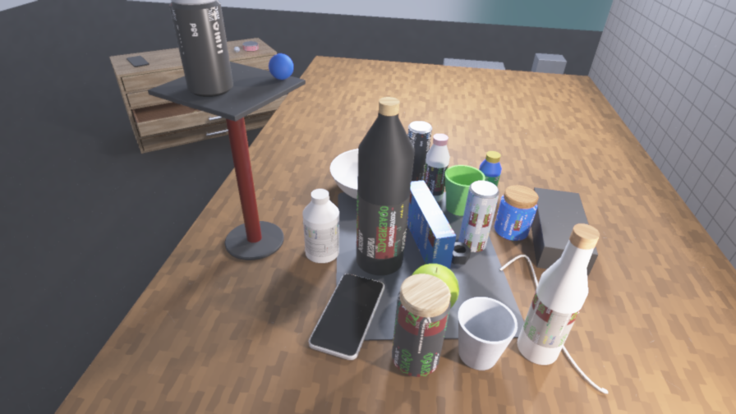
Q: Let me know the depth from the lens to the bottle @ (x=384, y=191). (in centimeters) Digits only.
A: 67.8
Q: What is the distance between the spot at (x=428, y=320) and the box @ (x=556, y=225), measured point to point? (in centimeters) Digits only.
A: 41.5
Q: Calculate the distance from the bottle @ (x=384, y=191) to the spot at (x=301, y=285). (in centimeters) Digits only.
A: 23.0
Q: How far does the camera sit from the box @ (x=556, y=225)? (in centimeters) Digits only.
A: 83.6
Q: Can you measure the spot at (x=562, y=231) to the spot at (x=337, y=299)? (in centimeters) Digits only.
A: 43.8
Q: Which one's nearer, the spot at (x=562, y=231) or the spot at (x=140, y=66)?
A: spot at (x=562, y=231)
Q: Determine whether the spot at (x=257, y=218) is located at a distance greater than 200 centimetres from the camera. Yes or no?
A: no
